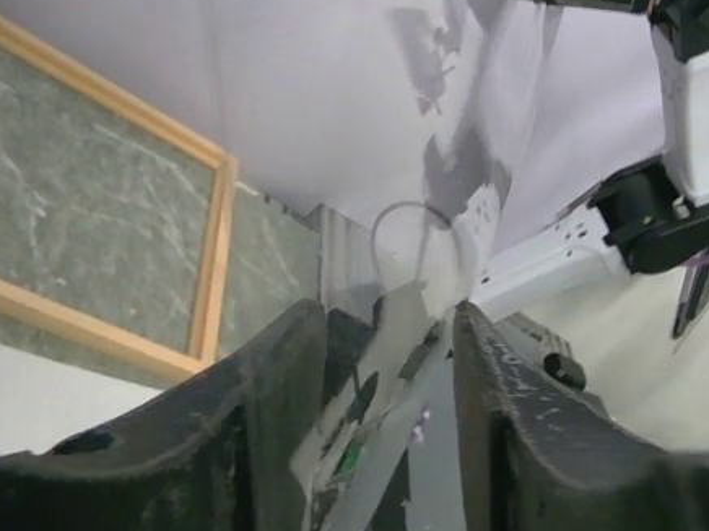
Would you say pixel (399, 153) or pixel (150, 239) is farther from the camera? Pixel (399, 153).
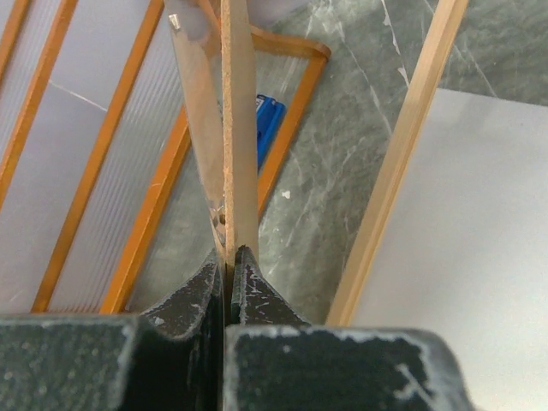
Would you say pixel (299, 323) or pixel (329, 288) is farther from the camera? Pixel (329, 288).
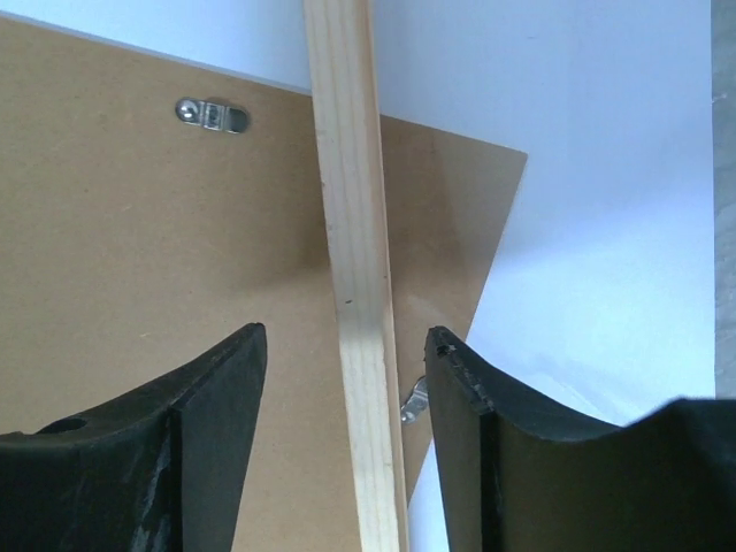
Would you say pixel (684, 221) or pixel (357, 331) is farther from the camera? Pixel (684, 221).
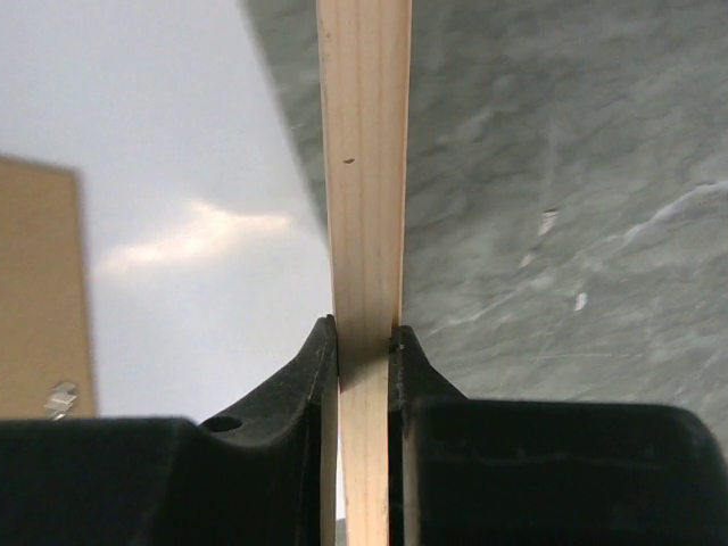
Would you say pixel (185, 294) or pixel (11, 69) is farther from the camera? Pixel (185, 294).
